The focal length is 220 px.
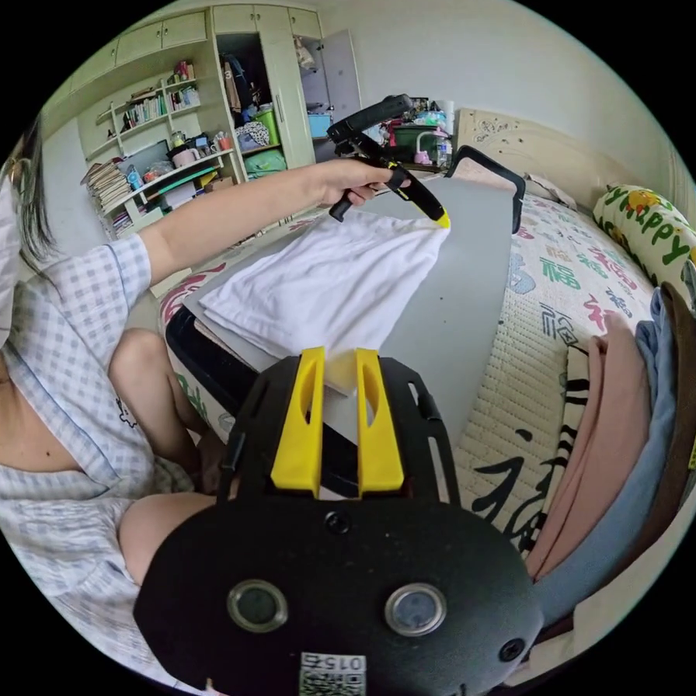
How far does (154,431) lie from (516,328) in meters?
0.712

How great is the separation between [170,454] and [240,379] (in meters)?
0.411

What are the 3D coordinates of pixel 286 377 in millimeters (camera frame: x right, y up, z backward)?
(-29, -13, -98)

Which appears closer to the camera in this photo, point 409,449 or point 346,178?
point 409,449

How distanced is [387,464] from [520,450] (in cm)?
19.3

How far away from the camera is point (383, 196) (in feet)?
2.189

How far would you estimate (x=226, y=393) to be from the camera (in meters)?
0.220

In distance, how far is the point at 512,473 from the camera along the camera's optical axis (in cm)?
14.8

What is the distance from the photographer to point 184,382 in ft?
1.099

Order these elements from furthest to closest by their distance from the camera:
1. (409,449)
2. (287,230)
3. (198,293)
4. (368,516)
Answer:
1. (287,230)
2. (198,293)
3. (409,449)
4. (368,516)

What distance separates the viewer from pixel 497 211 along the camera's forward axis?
0.597 meters

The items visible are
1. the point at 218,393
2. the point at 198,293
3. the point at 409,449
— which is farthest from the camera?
the point at 198,293

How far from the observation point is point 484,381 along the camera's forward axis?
20.8 centimetres

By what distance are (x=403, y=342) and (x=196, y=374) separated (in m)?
0.261

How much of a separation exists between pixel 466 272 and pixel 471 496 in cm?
32.5

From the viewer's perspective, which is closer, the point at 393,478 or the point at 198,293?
the point at 393,478

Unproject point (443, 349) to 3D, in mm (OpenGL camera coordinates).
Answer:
(106, -2, -229)

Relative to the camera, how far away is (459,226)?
1.528 feet

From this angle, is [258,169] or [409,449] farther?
[258,169]

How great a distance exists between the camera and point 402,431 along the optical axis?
0.074 m

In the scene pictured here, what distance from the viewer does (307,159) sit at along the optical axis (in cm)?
201.6

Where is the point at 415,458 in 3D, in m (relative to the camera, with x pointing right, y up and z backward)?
(0.022, -0.036, -0.064)

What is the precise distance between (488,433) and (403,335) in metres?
0.137
